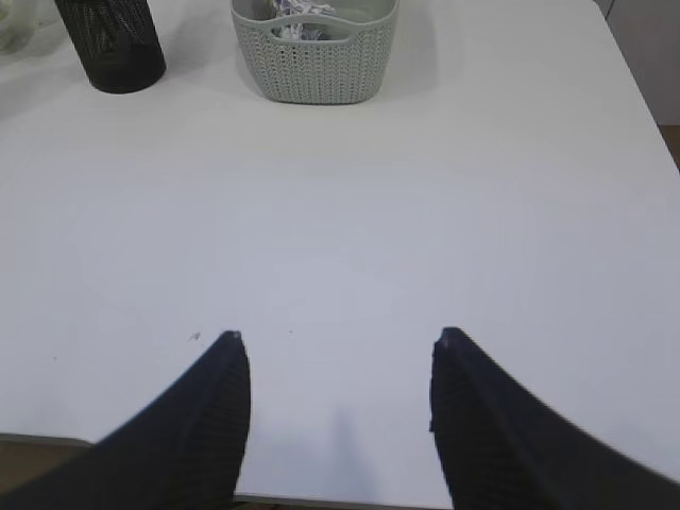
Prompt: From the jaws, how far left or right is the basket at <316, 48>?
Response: Roughly 0.011 m to the left.

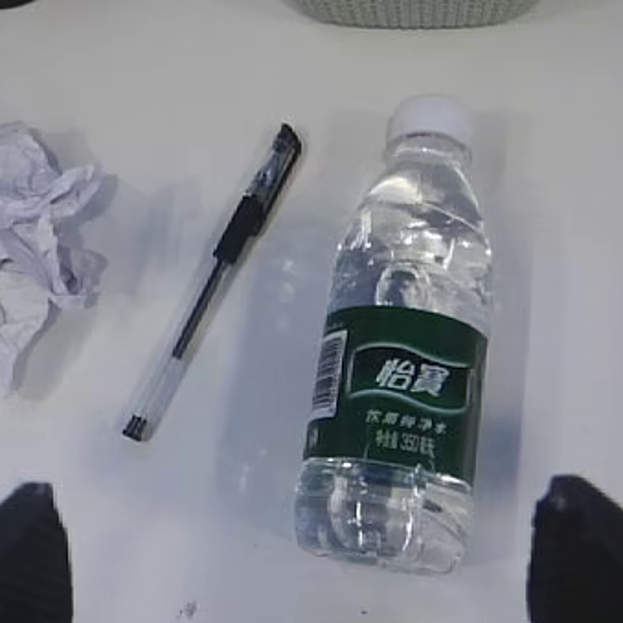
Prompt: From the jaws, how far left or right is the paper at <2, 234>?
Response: Roughly 0.108 m to the left.

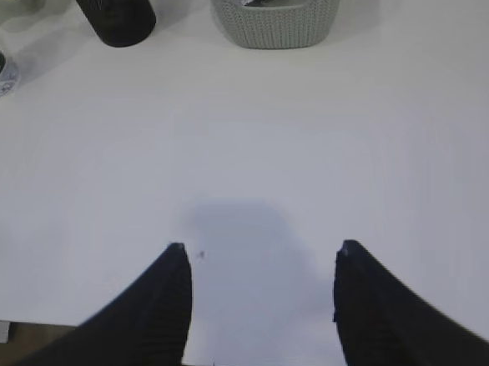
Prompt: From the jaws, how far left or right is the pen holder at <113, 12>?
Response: Roughly 0.163 m to the left.

